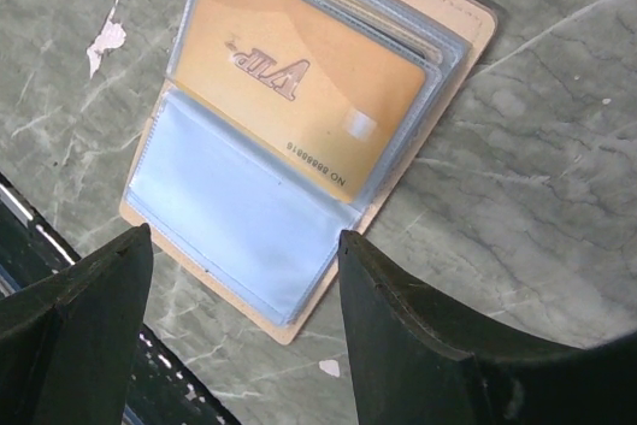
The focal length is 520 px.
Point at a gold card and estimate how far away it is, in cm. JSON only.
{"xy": [314, 89], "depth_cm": 17.6}
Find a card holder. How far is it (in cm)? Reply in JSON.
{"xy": [247, 218], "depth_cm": 21.2}
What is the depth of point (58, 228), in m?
0.302
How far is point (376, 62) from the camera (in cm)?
16.2
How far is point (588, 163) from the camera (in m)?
0.153
